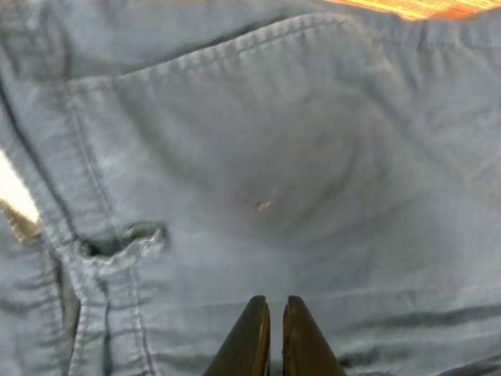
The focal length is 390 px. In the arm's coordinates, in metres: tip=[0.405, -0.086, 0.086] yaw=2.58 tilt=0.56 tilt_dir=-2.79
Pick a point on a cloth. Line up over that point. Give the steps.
Cloth: pixel (275, 146)
Where the gripper would land: (202, 240)
Gap right in the image ≈ 0.037 m
Gap up in the image ≈ 0.047 m
Image right, in the arm's axes = (cos(yaw), sin(yaw)) = (cos(2.58), sin(2.58)) = (-0.846, 0.533)
Image up, in the arm's axes = (-sin(yaw), cos(yaw)) = (-0.533, -0.846)
Move = gap right × image right + gap up × image up = 0.037 × (-0.846, 0.533) + 0.047 × (-0.533, -0.846) = (-0.056, -0.020) m
New position = tip + move = (0.405, -0.086) + (-0.056, -0.020) = (0.349, -0.106) m
Length of the move = √((-0.056)² + (-0.020)²) = 0.059 m
Lined up to begin with (within 0.02 m)? 0.059 ≥ 0.02, so no
